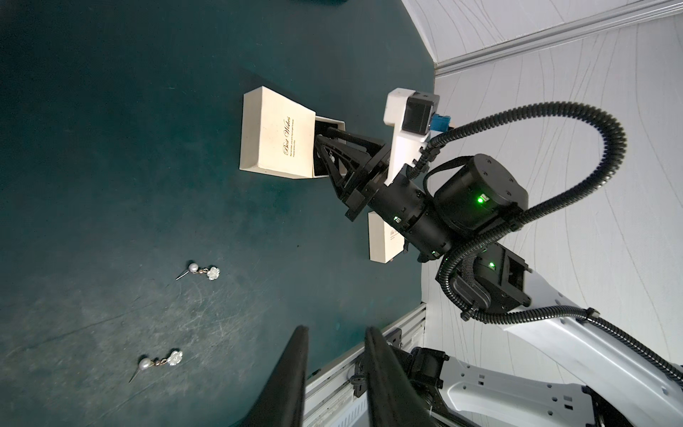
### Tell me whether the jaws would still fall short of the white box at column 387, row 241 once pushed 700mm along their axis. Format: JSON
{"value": false}

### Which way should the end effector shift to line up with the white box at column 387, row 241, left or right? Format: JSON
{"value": "right"}

